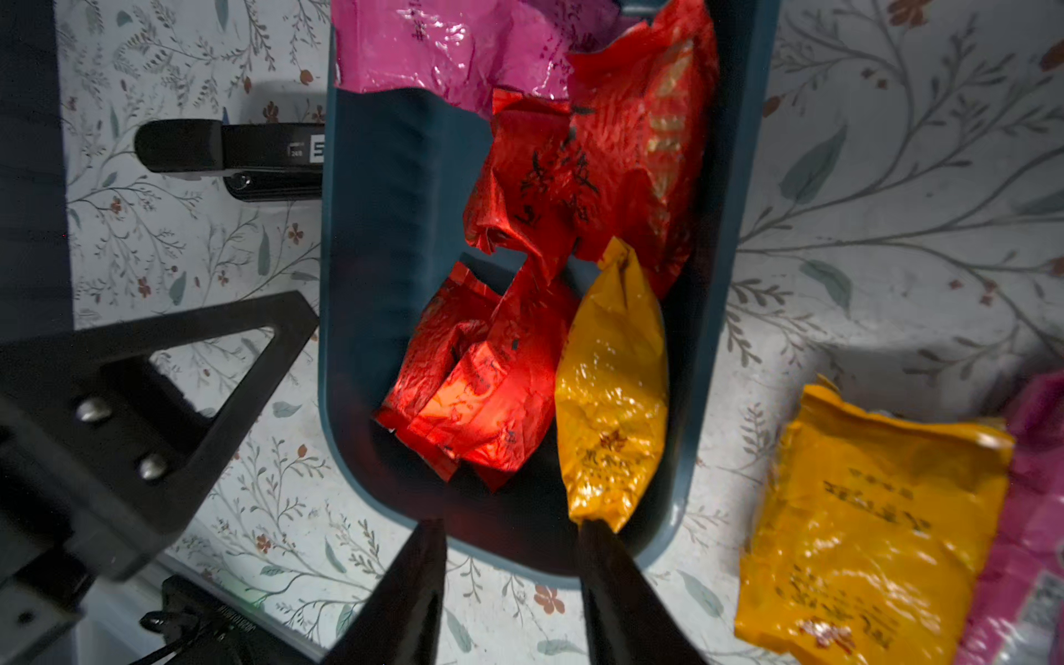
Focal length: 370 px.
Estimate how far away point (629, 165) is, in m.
0.13
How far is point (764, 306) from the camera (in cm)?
16.8
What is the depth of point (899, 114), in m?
0.14
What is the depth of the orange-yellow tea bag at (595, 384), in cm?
14.2
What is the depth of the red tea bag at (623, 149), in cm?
12.4
